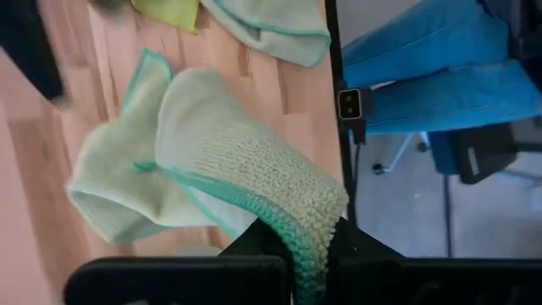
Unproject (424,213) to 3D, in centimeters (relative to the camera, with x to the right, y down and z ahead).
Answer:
(100.1, 38.9, 179.7)

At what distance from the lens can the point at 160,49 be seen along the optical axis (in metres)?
0.33

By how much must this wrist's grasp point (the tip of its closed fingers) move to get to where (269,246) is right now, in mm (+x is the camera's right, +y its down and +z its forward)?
(-11, 2, -47)

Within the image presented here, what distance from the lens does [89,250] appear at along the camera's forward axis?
0.31m

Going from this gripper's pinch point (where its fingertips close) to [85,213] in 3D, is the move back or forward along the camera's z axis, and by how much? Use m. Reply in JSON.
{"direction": "forward", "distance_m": 0.180}

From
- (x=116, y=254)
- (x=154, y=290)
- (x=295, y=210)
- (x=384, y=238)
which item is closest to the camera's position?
(x=154, y=290)

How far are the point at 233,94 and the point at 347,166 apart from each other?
0.22m

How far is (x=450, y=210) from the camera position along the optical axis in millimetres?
1911

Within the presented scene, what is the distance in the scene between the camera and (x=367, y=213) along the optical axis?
158.1cm

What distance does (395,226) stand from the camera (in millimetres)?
1689

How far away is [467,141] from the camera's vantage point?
1099mm

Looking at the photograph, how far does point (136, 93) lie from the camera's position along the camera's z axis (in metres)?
0.31

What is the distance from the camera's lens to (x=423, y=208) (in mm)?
1786

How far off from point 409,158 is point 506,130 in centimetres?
55.3

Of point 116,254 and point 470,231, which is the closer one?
point 116,254

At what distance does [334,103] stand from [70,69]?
345mm

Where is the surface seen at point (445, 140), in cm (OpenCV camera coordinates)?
(73.8, -6.3, 116.8)

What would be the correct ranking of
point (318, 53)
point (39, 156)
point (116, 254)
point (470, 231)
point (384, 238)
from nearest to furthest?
point (39, 156), point (116, 254), point (318, 53), point (384, 238), point (470, 231)

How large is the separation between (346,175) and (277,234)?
0.41m

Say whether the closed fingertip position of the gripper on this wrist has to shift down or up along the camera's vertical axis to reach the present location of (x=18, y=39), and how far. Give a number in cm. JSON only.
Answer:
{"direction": "up", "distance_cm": 6.5}

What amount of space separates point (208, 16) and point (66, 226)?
0.29 meters

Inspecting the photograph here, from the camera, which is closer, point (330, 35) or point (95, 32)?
point (95, 32)

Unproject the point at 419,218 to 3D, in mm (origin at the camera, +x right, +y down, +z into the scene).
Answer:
(955, 412, 1775)

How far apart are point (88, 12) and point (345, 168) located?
15.68 inches

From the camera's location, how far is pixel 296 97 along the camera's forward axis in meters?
0.41

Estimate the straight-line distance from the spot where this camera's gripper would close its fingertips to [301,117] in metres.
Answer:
0.31

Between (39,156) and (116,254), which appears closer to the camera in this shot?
(39,156)
